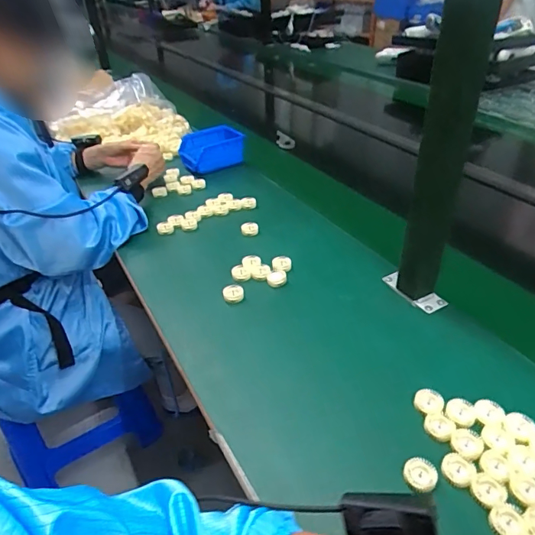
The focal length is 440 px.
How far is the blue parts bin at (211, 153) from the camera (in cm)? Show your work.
Opposite edges: (179, 157), (244, 137)
Physical size ≈ 16.3 cm
Size in the image = √((244 − 179)² + (157 − 137)²) = 68 px
Distance = focal length × physical size ÷ size in the image = 440 × 16.3 ÷ 68 = 105.5 cm
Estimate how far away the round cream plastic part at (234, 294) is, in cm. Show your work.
Opposite edges: (222, 294), (244, 294)
Physical size ≈ 3.5 cm
Size in the image = 244 − 222 = 22 px
Distance = focal length × physical size ÷ size in the image = 440 × 3.5 ÷ 22 = 70.0 cm
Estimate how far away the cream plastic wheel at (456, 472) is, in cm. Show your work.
Opposite edges: (442, 458), (474, 478)
Physical size ≈ 3.8 cm
Size in the image = √((474 − 442)² + (478 − 458)²) = 38 px
Distance = focal length × physical size ÷ size in the image = 440 × 3.8 ÷ 38 = 44.0 cm
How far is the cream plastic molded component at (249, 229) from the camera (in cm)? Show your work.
Opposite edges: (240, 229), (259, 229)
Physical size ≈ 3.5 cm
Size in the image = 259 − 240 = 19 px
Distance = focal length × physical size ÷ size in the image = 440 × 3.5 ÷ 19 = 81.1 cm
